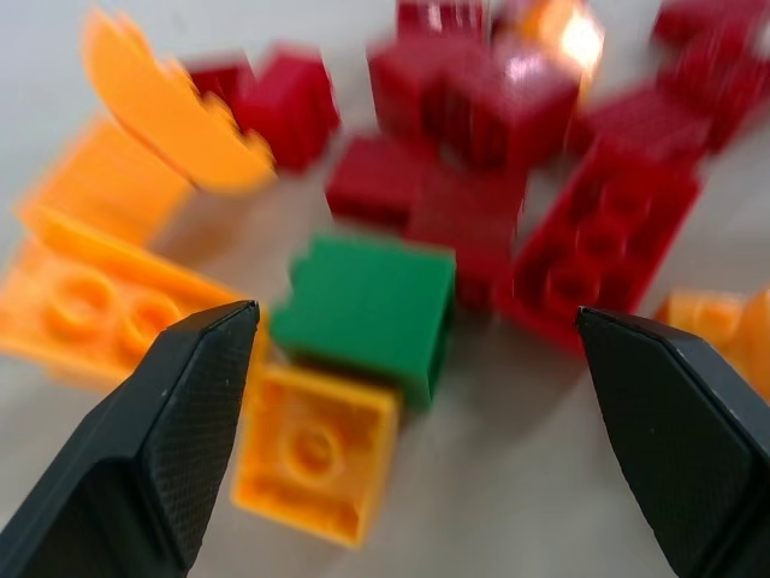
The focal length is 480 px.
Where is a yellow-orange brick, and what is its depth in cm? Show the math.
Location: (315, 464)
Edge pixels: (293, 525), (331, 376)
Size in the image = sqrt((331 - 293)**2 + (525 - 376)**2) = 154 px
Physical size ~ 3.3 cm
Depth = focal length * physical size / size in the image = 480 * 3.3 / 154 = 10.3 cm
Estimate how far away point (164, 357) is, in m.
0.07
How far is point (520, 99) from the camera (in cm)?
14.1
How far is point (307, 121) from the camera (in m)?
0.17
